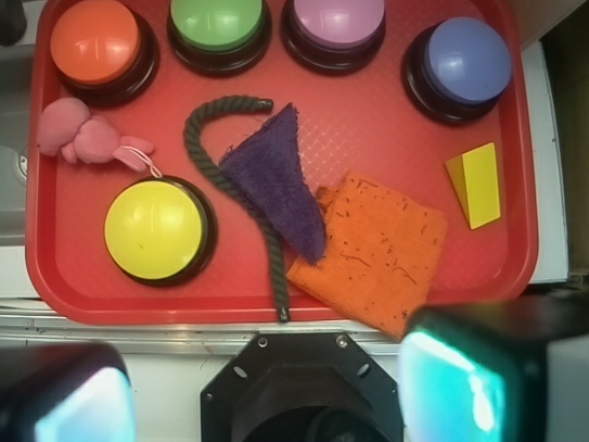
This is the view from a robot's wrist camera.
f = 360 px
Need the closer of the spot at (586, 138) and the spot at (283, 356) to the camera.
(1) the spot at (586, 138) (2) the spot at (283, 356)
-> (2) the spot at (283, 356)
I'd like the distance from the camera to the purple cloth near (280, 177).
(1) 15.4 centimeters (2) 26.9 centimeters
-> (2) 26.9 centimeters
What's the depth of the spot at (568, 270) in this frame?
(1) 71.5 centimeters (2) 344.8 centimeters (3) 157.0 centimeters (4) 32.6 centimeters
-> (4) 32.6 centimeters
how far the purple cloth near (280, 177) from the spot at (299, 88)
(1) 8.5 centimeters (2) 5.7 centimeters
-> (1) 8.5 centimeters
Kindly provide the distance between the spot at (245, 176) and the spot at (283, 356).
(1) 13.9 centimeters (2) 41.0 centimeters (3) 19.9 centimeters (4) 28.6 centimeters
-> (1) 13.9 centimeters
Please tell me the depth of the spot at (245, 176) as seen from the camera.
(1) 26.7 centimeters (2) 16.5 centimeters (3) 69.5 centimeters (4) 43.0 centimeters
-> (1) 26.7 centimeters
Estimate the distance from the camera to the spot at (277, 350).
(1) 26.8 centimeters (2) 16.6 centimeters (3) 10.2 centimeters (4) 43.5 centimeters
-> (1) 26.8 centimeters
